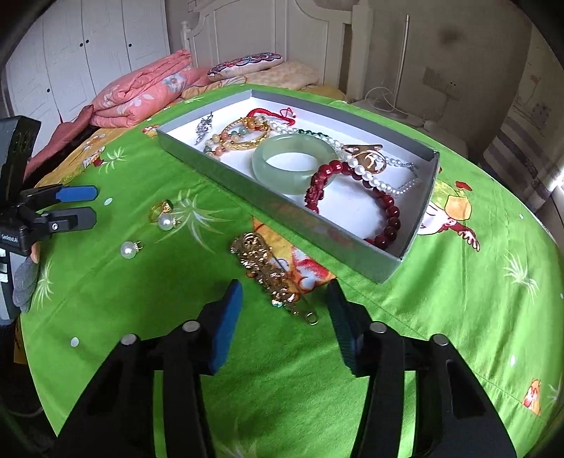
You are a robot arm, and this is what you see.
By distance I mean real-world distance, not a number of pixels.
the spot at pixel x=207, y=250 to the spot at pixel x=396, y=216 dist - 0.145 m
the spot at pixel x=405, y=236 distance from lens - 0.141 m
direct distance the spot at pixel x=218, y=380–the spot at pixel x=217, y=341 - 0.048 m
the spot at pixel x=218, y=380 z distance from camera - 0.095 m
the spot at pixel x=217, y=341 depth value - 0.072 m
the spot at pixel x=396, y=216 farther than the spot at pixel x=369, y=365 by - 0.092 m
